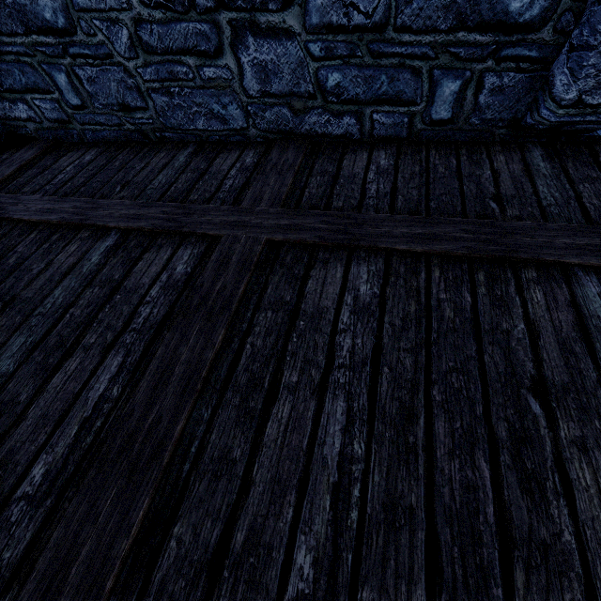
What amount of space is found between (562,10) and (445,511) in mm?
2821

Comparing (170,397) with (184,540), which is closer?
(184,540)

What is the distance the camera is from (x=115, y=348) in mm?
1639

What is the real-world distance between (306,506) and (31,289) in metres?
2.19

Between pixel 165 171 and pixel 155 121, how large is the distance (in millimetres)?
688

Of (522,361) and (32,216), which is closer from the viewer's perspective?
(522,361)

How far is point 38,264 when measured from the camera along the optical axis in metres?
2.16

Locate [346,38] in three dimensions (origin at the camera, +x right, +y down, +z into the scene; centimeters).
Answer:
(33, -189, 216)

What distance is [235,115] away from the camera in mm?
2787

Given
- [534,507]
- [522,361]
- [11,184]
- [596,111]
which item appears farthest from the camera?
[11,184]

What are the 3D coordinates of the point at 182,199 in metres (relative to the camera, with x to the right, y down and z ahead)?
(-0.97, -0.83, 2.48)

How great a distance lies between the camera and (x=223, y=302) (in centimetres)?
170

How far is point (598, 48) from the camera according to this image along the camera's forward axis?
68.5 inches

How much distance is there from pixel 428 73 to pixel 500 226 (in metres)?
1.31

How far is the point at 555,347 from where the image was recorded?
1.36m

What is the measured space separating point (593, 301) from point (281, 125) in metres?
2.62

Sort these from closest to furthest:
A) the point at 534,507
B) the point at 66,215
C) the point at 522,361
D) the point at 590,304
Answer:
the point at 534,507 < the point at 522,361 < the point at 590,304 < the point at 66,215

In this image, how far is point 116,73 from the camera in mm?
2736

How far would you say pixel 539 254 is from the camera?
5.42 ft

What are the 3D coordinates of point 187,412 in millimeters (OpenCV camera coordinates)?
(-507, 503, 1346)

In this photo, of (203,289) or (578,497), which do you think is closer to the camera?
(578,497)

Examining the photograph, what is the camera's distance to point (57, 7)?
243cm

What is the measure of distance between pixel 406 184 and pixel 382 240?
68 centimetres
